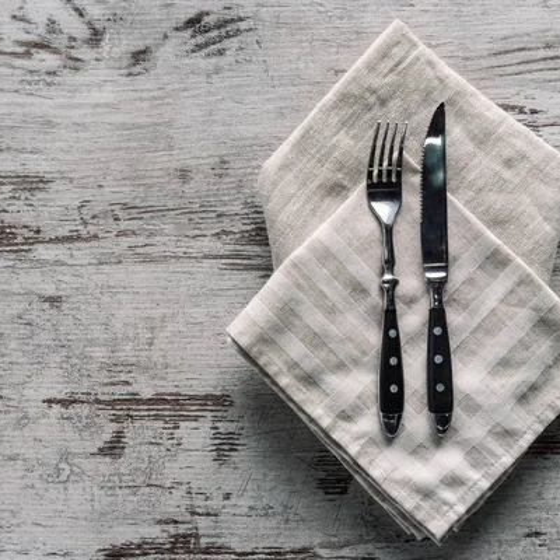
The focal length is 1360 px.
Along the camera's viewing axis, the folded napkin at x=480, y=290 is 876 mm out.
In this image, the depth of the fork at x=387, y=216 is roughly 879 mm.
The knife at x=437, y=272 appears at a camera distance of 875 mm.
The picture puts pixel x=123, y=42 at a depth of 934 mm.
